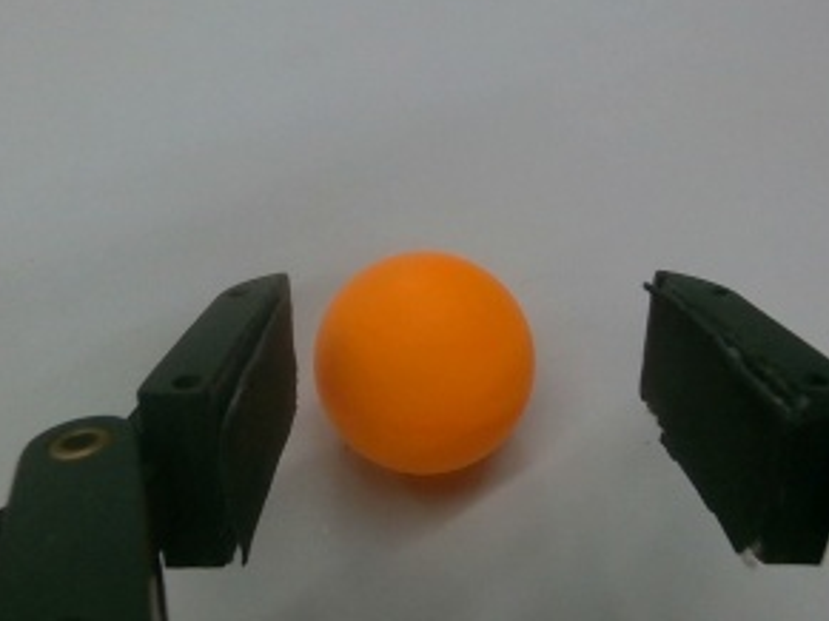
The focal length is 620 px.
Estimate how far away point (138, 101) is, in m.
0.173
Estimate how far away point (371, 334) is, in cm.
10.0
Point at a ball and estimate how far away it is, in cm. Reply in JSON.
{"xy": [423, 363], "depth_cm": 9.9}
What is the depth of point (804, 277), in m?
0.158
